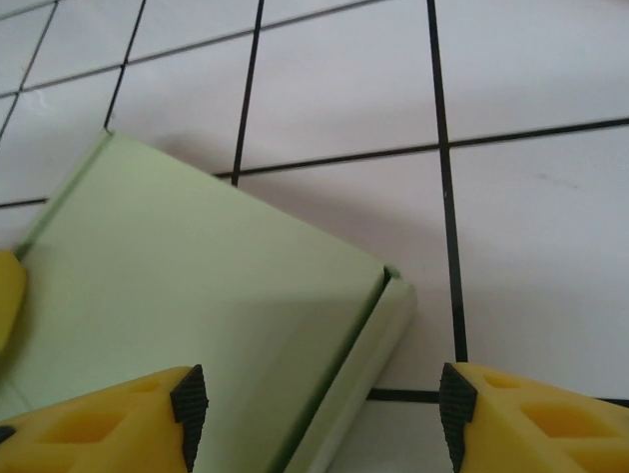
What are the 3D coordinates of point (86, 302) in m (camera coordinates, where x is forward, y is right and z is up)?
(0.149, -0.087, -0.025)

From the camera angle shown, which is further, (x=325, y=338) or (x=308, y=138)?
(x=308, y=138)

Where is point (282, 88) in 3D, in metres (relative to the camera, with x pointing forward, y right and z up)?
(0.211, -0.017, 0.079)

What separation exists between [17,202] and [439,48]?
0.865 feet

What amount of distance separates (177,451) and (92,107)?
0.831 feet

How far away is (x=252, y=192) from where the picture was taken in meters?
0.19

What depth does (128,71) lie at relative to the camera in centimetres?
26.2

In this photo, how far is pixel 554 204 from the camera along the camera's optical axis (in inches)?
5.71

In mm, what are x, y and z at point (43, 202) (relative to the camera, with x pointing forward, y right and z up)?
(238, -166, 21)

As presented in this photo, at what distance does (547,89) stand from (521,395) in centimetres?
14.1

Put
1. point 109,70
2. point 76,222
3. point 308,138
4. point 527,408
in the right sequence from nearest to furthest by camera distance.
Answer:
point 527,408, point 76,222, point 308,138, point 109,70

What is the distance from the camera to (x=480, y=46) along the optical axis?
0.597 ft

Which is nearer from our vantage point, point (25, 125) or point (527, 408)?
point (527, 408)

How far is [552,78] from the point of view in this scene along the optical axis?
16.4cm

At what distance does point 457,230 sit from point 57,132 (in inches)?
10.29

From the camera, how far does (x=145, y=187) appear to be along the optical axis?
160mm

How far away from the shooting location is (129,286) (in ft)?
0.48

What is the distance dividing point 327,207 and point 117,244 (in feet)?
0.29

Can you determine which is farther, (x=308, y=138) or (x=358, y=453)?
(x=308, y=138)

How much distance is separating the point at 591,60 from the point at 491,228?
0.09 meters

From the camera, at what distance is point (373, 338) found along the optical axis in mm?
115

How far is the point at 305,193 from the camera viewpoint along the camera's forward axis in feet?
0.59

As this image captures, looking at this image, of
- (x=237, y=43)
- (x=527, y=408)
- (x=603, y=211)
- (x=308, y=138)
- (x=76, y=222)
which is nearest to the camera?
(x=527, y=408)
